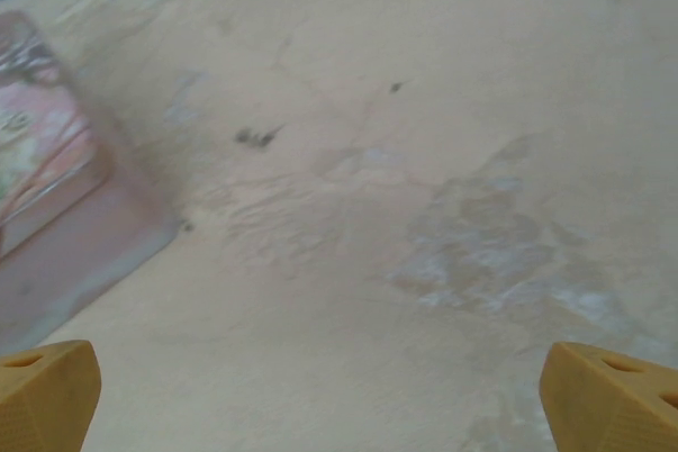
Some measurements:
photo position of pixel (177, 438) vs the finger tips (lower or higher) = Lower
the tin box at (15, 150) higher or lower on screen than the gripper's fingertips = Higher
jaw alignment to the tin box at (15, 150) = Left by 0.153 m, up by 0.002 m
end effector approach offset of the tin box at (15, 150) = 0.138 m
